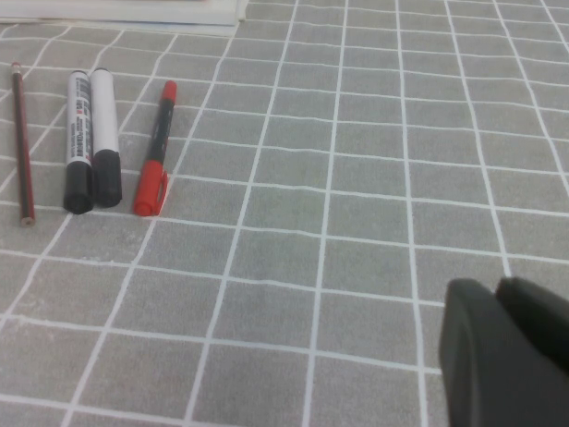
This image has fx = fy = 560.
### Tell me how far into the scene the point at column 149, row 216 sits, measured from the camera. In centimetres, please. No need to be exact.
32cm

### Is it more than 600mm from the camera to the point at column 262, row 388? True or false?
false

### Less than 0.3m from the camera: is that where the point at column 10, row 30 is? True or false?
false

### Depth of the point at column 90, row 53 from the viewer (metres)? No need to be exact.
0.46m

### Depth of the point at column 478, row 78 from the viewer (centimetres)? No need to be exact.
45cm

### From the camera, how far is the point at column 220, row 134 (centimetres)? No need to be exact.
38cm

